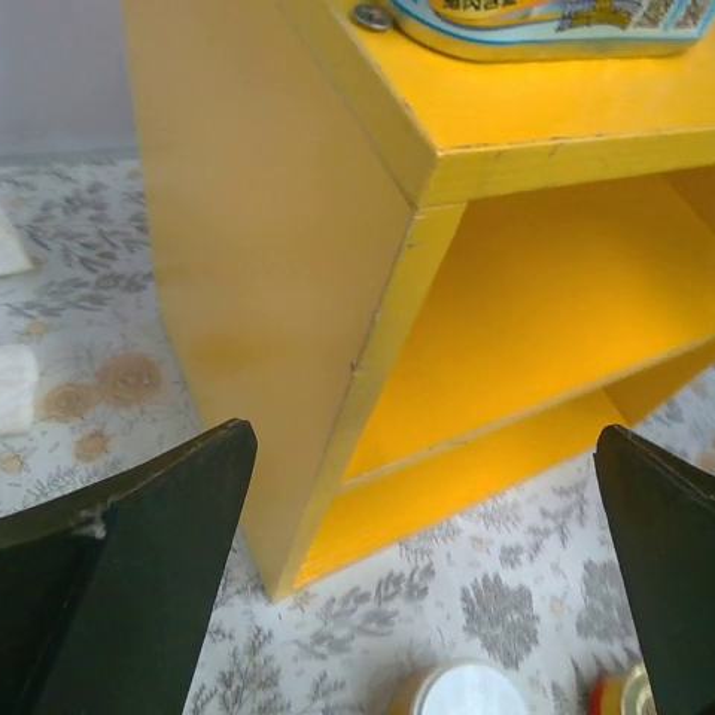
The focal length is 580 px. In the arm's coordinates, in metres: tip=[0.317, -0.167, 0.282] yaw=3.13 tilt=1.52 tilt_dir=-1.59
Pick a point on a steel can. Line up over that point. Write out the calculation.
Steel can: at (618, 693)
Going straight down, the gripper lands at: (293, 646)
Offset right in the picture ≈ 0.205 m
Offset up in the picture ≈ -0.023 m
Picture right, in the arm's axes = (cos(yaw), sin(yaw)) = (cos(3.13), sin(3.13)) = (-1.000, 0.012)
Picture up, in the arm's axes = (-sin(yaw), cos(yaw)) = (-0.012, -1.000)
Move = offset right × picture right + offset up × picture up = 0.205 × (-1.000, 0.012) + (-0.023) × (-0.012, -1.000) = (-0.205, 0.025) m
Goal = tip + move = (0.317, -0.167) + (-0.205, 0.025) = (0.112, -0.142) m
Length of the move = √((-0.205)² + 0.025²) = 0.207 m
Lined up before moving (within 0.02 m)? 0.207 ≥ 0.02, so no
